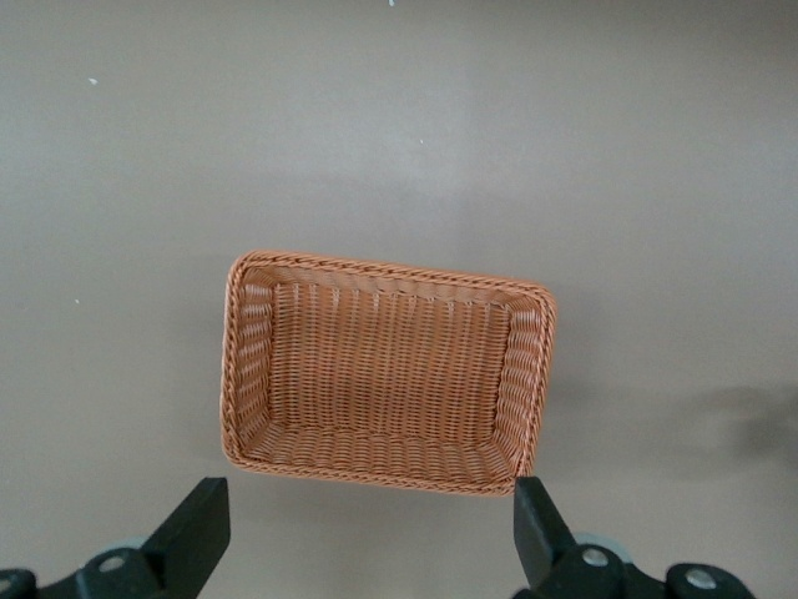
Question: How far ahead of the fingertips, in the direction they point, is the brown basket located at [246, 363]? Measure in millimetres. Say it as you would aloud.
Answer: Three hundred sixty-three millimetres.

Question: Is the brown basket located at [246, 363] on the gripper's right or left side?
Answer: Left.

